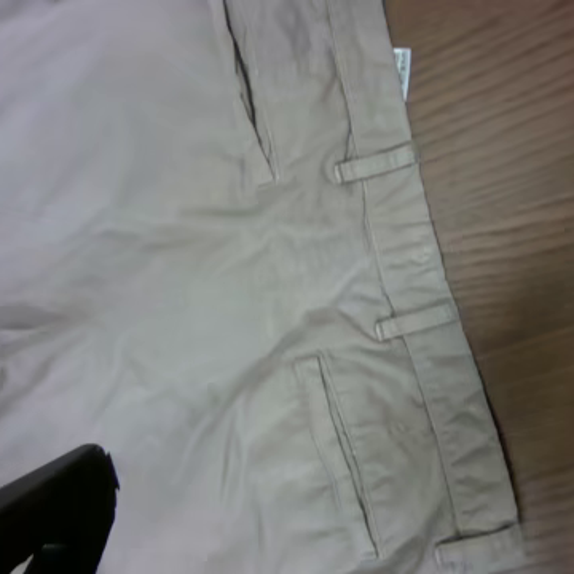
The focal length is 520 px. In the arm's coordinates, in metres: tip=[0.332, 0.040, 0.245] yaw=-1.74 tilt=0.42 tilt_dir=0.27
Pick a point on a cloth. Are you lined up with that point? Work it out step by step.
Cloth: at (149, 287)
Where the gripper would land: (429, 319)
Offset right in the image: about -0.206 m
Offset up in the image: about 0.018 m
Image right, in the arm's axes = (cos(yaw), sin(yaw)) = (cos(-1.74), sin(-1.74)) = (-0.168, -0.986)
Image up, in the arm's axes = (-sin(yaw), cos(yaw)) = (0.986, -0.168)
Move = offset right * image right + offset up * image up = -0.206 * (-0.168, -0.986) + 0.018 * (0.986, -0.168) = (0.052, 0.200) m
New position = tip + move = (0.332, 0.040) + (0.052, 0.200) = (0.384, 0.240) m
Distance to move = sqrt(0.052^2 + 0.200^2) = 0.207 m
Lined up (within 0.02 m)? 0.207 >= 0.02, so no
